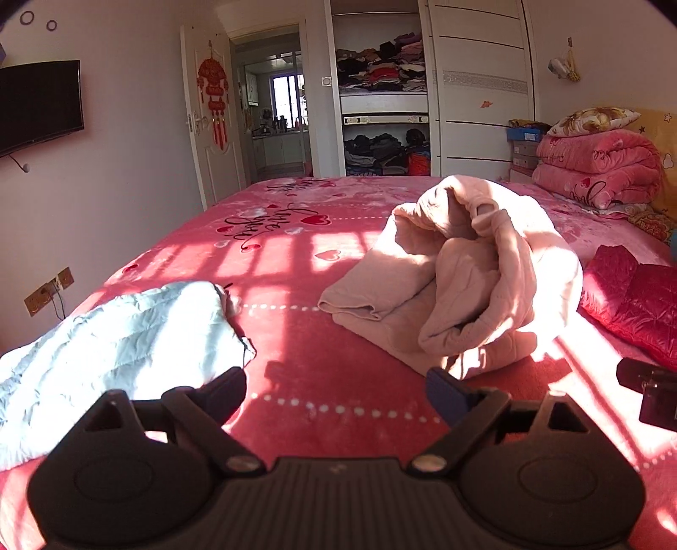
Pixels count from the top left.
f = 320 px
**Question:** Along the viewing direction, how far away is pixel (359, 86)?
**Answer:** Around 77.4 inches

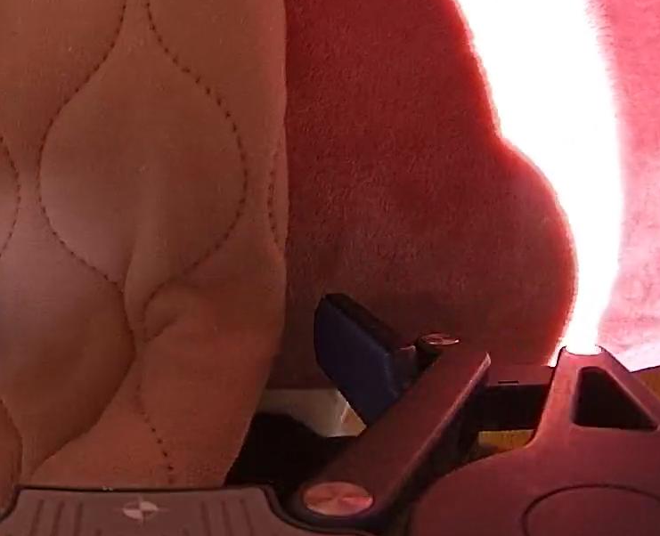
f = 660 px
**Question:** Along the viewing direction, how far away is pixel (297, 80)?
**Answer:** Around 5.6 inches

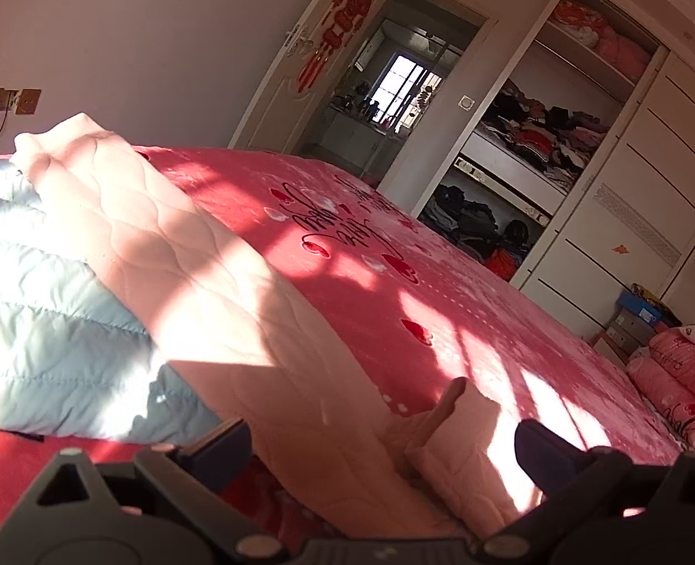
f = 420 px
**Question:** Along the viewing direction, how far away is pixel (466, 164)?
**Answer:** Around 88.4 inches

